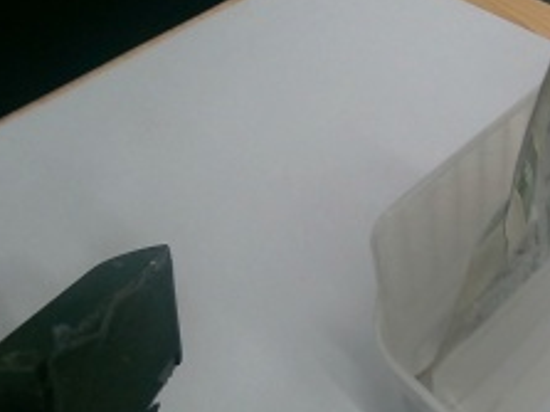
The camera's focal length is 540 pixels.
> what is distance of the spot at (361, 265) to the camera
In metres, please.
approx. 0.278 m
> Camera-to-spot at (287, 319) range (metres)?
approx. 0.269 m
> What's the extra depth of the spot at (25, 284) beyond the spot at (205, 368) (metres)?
approx. 0.059 m
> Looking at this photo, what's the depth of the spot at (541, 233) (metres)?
approx. 0.182 m
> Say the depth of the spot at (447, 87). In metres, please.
approx. 0.348 m
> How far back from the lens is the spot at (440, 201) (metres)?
approx. 0.196 m
